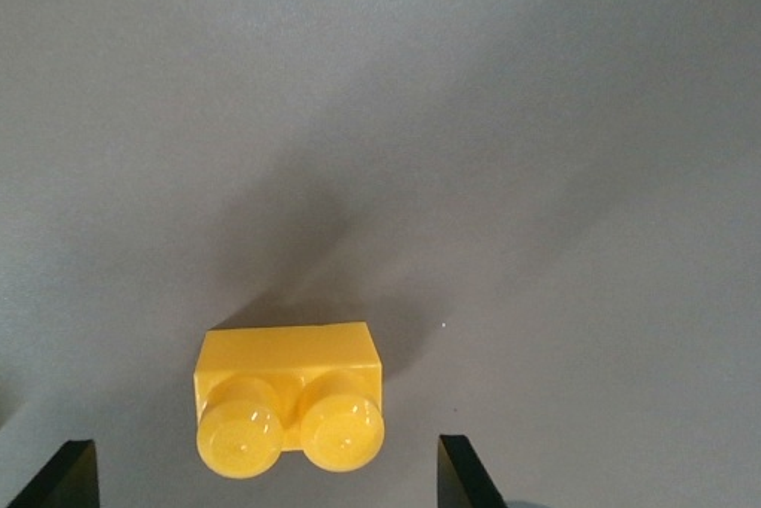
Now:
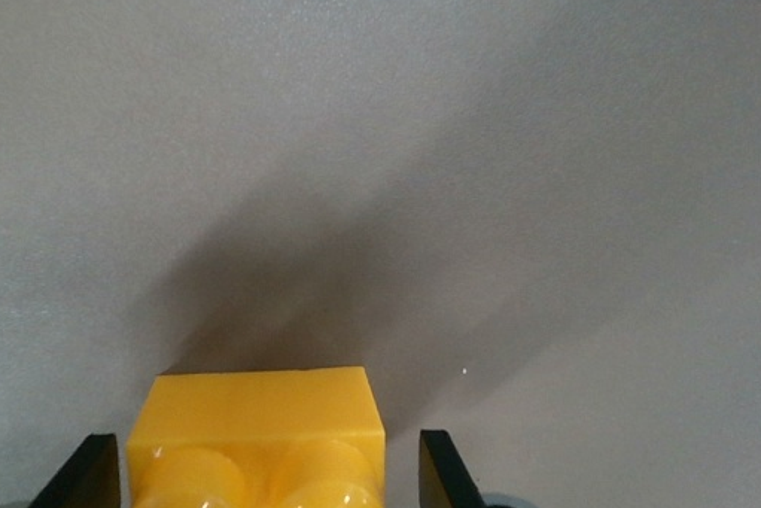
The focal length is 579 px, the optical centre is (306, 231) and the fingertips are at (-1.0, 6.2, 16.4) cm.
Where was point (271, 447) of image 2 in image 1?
[298, 376]
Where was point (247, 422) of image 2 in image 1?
[280, 359]
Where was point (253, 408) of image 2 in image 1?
[284, 351]
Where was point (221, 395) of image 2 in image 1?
[259, 342]
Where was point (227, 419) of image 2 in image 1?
[265, 358]
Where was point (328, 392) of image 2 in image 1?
[339, 339]
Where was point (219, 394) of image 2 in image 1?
[257, 341]
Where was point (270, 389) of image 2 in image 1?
[295, 338]
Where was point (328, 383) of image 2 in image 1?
[338, 333]
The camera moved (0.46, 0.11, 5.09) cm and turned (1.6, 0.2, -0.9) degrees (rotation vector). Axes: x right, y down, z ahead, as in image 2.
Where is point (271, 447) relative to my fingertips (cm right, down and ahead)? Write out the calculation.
In image 1: (298, 376)
Lens distortion: small
With the camera's turn undone = (298, 376) rotated by (-1.6, -0.2, 0.9) degrees = (293, 393)
Disparity in y = 393 - 447 = -54 px
Pixels from centre = 393 - 231 = 162 px
Depth = (focal length * move down - pixels from centre * move ahead) / disparity = (579 * 0.11 - 162 * 5.09) / (-54) = (63.69 - 824.58) / (-54) = -760.89 / (-54) = 14.1 cm
Right of the camera = (x - centre x) * depth / focal length = (271 - 306) * 14.1 / 579 = -0.9 cm
Down from the camera = (y - centre y) * depth / focal length = (447 - 231) * 14.1 / 579 = 5.3 cm
From the fingertips = (right, down, depth) - fingertips = (-0.9, 5.3, 14.1) - (-1.0, 6.2, 16.4) = (0.1, -0.9, -2.3) cm
If I closed now, would that point be between the fingertips? maybe
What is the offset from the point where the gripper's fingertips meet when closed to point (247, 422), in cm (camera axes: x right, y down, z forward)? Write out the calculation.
In image 1: (280, 359)
Lens distortion: small
With the camera's turn undone = (280, 359) rotated by (-1.6, -0.2, 0.9) degrees = (276, 376)
Disparity in y = 376 - 422 = -46 px
Pixels from centre = 376 - 231 = 145 px
Depth = (focal length * move down - pixels from centre * move ahead) / disparity = (579 * 0.11 - 145 * 5.09) / (-46) = (63.69 - 738.05) / (-46) = -674.36 / (-46) = 14.7 cm
Right of the camera = (x - centre x) * depth / focal length = (247 - 306) * 14.7 / 579 = -1.5 cm
Down from the camera = (y - centre y) * depth / focal length = (422 - 231) * 14.7 / 579 = 4.8 cm
From the fingertips = (right, down, depth) - fingertips = (-1.5, 4.8, 14.7) - (-1.0, 6.2, 16.4) = (-0.5, -1.4, -1.7) cm
If I closed now, would that point be between the fingertips? maybe
